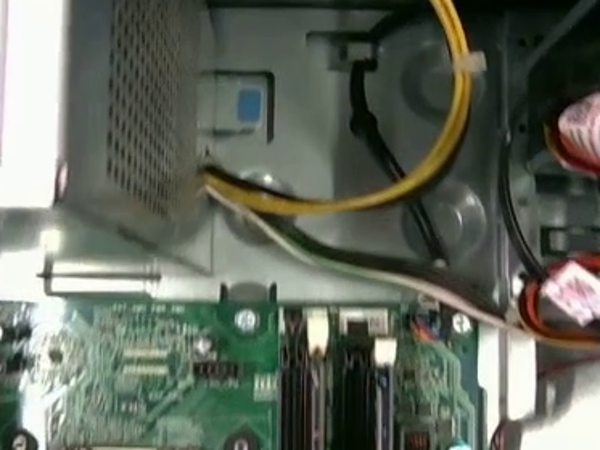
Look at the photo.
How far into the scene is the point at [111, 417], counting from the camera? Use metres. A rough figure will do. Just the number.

0.21

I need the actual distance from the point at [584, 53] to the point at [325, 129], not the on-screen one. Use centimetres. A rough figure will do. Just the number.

9

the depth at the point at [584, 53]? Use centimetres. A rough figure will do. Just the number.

18

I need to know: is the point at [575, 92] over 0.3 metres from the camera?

No.

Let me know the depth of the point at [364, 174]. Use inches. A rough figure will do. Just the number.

9

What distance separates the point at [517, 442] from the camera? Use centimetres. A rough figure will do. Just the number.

22

